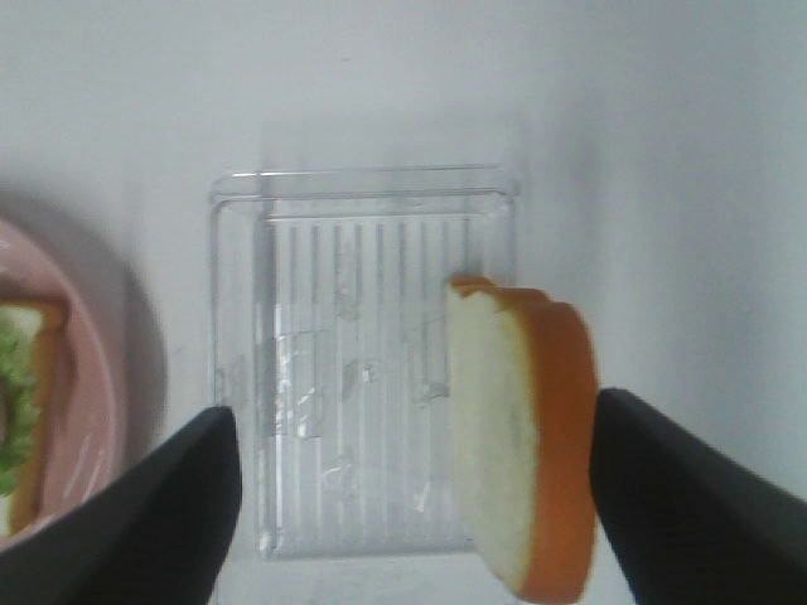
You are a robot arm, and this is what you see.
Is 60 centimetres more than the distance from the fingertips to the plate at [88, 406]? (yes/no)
yes
